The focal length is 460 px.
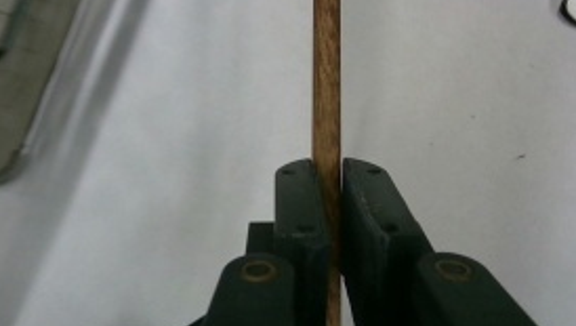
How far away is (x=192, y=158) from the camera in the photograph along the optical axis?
6.43 inches

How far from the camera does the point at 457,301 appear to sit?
0.061 m

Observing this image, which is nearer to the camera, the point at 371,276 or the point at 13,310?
the point at 371,276

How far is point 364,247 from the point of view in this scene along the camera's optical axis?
0.259 ft

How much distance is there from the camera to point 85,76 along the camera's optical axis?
6.53 inches

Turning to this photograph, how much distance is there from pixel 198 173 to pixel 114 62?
0.052 meters

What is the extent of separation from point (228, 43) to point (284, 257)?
0.115 meters

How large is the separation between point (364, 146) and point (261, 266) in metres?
0.102

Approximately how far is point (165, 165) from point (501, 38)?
0.440 feet

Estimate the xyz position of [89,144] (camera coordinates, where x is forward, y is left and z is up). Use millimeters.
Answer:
(163, 71, 7)

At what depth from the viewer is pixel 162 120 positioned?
165 millimetres

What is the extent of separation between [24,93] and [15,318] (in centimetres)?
7.6

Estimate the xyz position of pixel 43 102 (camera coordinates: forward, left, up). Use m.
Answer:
(0.163, 0.087, 0.022)

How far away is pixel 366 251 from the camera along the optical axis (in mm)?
78

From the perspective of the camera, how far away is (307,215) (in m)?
0.079

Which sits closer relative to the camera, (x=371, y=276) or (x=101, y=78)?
(x=371, y=276)

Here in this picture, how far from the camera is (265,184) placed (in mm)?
163

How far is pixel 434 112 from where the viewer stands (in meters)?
0.168

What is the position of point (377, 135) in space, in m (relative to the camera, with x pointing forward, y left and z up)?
(0.166, -0.033, 0.010)

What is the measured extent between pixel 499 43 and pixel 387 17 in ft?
0.142

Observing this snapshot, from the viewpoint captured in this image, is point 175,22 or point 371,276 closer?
point 371,276
